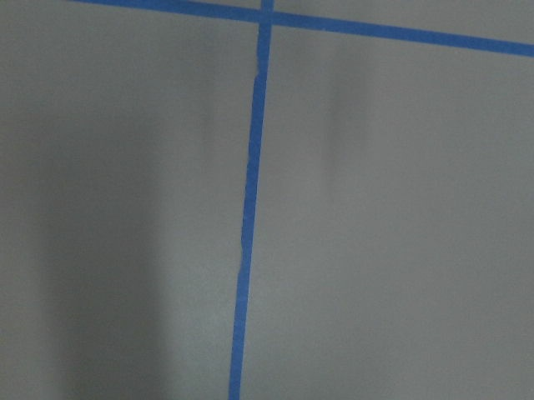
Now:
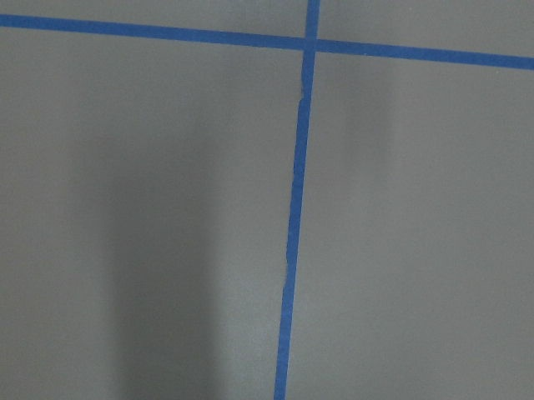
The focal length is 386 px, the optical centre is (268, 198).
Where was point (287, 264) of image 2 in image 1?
[242, 249]
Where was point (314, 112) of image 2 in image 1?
[270, 90]
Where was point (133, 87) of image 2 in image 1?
[71, 58]
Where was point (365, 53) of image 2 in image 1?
[323, 28]
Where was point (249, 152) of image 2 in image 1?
[201, 131]
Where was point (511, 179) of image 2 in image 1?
[467, 162]
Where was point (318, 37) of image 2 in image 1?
[274, 9]
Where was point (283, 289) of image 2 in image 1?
[238, 275]
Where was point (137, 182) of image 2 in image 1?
[78, 163]
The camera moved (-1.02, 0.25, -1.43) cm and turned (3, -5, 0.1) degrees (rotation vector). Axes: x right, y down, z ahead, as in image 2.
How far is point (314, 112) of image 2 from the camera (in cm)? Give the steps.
In image 1: (270, 90)
Lens distortion: small
With the camera's turn undone = (270, 90) rotated by (-3, 5, -0.1) degrees = (303, 111)
Parallax in x = 303 − 314 = -11 px
Pixels from centre = 303 − 268 = 35 px
Depth = (focal length × move right − pixels from centre × move ahead) / parallax = (386 × (-1.02) − 35 × (-1.43)) / (-11) = (-393.72 − (-50.05)) / (-11) = -343.67 / (-11) = 31.2 cm
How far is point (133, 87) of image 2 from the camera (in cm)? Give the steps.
In image 1: (71, 58)
Lens distortion: small
With the camera's turn undone = (71, 58) rotated by (-3, 5, -0.1) degrees = (114, 86)
Parallax in x = 114 − 133 = -19 px
Pixels from centre = 114 − 268 = -154 px
Depth = (focal length × move right − pixels from centre × move ahead) / parallax = (386 × (-1.02) − (-154) × (-1.43)) / (-19) = (-393.72 − 220.22) / (-19) = -613.94 / (-19) = 32.3 cm
